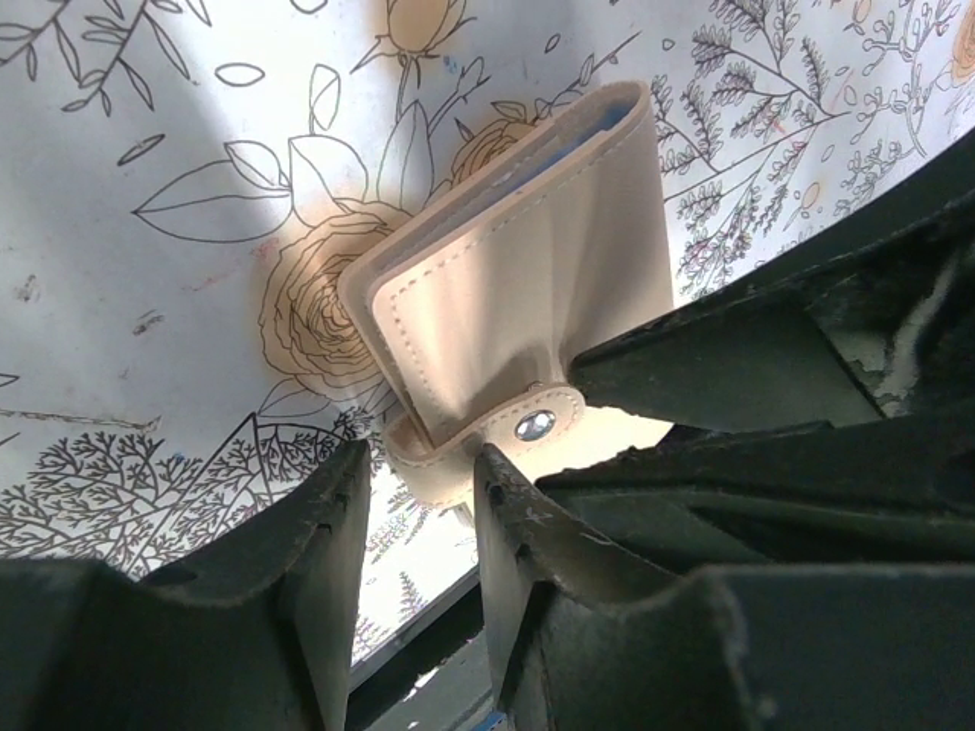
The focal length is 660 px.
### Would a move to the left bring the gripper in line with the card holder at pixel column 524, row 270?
nope

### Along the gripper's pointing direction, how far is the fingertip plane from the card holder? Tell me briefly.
Close to 19 mm.

